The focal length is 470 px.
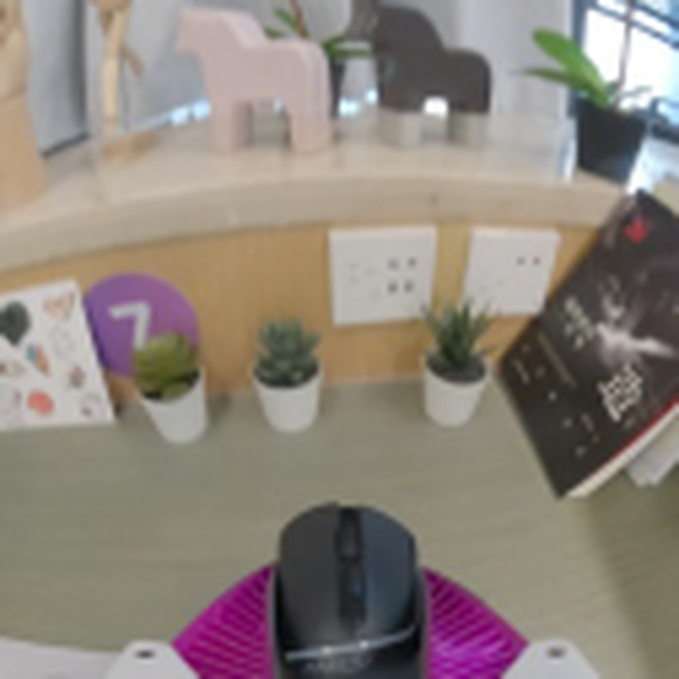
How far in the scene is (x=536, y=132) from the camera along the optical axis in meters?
0.538

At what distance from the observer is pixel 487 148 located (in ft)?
1.425

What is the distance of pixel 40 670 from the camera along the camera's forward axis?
0.726ft

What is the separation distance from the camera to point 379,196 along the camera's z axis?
1.167 feet

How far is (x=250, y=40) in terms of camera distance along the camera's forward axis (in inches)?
13.49

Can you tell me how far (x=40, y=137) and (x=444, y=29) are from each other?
23.39 inches

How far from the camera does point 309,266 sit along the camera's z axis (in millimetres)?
385

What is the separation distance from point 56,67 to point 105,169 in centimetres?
31.2

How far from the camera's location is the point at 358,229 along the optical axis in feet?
1.214

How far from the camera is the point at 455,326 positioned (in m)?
0.377

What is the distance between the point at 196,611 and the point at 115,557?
83 millimetres

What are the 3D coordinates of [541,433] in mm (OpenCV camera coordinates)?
(182, 81, 392)

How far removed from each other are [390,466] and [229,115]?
338mm

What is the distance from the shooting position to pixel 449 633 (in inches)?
3.94

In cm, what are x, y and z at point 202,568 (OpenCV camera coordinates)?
(-10.2, 16.6, 30.7)

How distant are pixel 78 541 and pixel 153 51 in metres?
0.618

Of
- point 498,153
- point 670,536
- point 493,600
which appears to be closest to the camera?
point 493,600

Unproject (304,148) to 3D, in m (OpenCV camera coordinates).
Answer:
(-0.030, -0.167, 0.385)

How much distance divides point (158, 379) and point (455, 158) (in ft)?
1.044

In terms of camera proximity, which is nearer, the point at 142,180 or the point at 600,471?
the point at 600,471

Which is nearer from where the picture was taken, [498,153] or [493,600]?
[493,600]

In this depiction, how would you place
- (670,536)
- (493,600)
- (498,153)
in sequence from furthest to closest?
1. (498,153)
2. (670,536)
3. (493,600)

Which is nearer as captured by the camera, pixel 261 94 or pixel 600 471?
pixel 600 471
